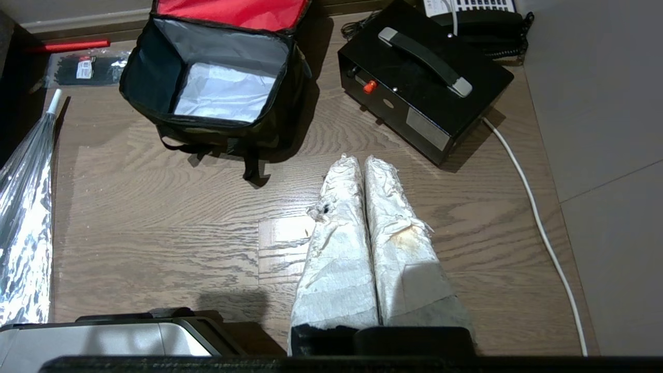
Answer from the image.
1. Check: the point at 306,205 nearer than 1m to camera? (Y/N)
Y.
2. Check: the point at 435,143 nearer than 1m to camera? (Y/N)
Y.
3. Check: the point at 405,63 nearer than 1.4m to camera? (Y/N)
Y.
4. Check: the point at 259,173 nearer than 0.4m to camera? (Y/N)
N.
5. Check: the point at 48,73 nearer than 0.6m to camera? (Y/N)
N.
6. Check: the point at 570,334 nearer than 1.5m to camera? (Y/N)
Y.
